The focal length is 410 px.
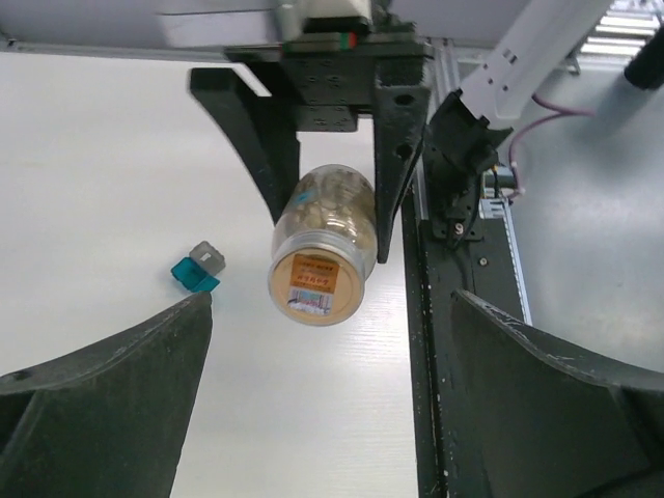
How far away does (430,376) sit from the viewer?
481 millimetres

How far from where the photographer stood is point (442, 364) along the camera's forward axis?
1.571 ft

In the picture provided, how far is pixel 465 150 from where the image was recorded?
0.474m

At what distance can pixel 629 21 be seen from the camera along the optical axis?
2.535 feet

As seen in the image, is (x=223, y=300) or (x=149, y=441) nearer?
(x=149, y=441)

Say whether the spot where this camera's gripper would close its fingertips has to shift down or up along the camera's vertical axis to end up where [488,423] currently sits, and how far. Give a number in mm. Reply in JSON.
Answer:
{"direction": "down", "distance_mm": 30}

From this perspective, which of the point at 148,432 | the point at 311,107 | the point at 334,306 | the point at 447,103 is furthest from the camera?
the point at 447,103

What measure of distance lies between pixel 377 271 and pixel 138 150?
38.7 cm

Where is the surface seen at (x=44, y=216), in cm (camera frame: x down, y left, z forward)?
(-4.8, 38.8, 53.4)

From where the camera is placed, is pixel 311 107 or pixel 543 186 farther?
pixel 543 186

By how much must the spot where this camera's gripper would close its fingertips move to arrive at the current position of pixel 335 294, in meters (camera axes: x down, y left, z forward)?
(0.000, -0.002, 0.018)

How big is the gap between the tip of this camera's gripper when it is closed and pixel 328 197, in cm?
6.5

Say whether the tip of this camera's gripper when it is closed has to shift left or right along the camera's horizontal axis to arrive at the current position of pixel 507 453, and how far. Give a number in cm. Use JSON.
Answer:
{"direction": "right", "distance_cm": 4.5}

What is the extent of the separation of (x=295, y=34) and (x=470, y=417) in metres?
0.451

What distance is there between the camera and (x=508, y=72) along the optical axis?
410 mm

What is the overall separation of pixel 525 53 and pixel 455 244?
235 millimetres

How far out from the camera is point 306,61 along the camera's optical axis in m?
0.164

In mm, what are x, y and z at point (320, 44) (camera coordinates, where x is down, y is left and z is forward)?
(-82, 6, 159)

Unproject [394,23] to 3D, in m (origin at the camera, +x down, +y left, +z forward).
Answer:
(-0.091, -0.024, 0.160)

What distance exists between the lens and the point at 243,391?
1.494 feet

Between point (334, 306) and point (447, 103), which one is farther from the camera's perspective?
point (447, 103)

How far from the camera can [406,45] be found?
15.1cm

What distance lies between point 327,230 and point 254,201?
409 millimetres

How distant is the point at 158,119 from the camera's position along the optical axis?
613 mm

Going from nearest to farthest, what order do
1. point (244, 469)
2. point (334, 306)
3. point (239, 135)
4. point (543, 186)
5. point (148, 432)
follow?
point (148, 432) → point (334, 306) → point (239, 135) → point (244, 469) → point (543, 186)

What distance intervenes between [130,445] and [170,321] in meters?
0.033

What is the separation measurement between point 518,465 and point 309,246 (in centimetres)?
10.0
